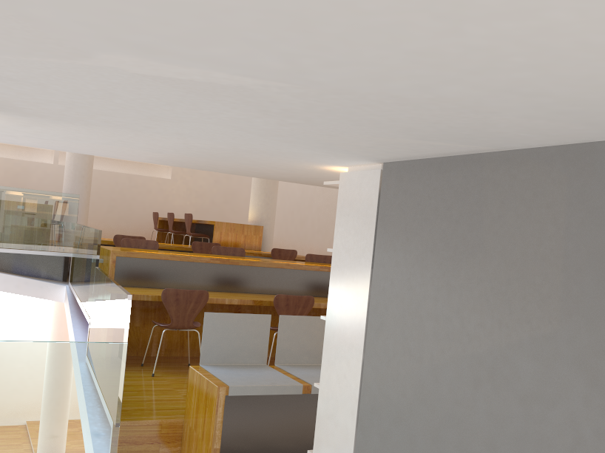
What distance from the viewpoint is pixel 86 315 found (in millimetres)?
5871

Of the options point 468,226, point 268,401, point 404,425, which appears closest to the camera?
point 468,226

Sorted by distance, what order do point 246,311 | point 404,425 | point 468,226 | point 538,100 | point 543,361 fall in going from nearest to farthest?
point 538,100 → point 543,361 → point 468,226 → point 404,425 → point 246,311

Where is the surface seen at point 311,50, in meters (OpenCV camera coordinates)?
(0.02, -0.33, 1.24)

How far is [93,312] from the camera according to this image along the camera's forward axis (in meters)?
5.41

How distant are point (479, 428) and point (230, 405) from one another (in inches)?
89.0

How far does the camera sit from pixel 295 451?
14.3 feet

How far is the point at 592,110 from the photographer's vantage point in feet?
4.96

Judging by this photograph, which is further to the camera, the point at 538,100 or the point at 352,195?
the point at 352,195

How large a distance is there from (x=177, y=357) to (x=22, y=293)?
3.34 meters

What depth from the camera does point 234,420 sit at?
4.14 meters

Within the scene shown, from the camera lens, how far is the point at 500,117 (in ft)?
5.50

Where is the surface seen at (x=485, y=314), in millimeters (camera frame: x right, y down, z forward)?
(611, 294, 2203)

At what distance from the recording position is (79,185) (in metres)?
10.2

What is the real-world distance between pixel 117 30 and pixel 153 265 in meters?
4.79

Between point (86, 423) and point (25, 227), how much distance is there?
17.1 ft

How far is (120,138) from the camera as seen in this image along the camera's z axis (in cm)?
286

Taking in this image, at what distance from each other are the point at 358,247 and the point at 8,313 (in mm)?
10431

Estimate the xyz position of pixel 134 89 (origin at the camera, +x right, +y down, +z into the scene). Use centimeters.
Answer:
(-45, -37, 176)

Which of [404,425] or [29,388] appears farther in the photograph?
[29,388]

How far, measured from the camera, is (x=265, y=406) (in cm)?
424

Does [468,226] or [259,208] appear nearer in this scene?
[468,226]

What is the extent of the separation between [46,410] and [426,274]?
2.30m
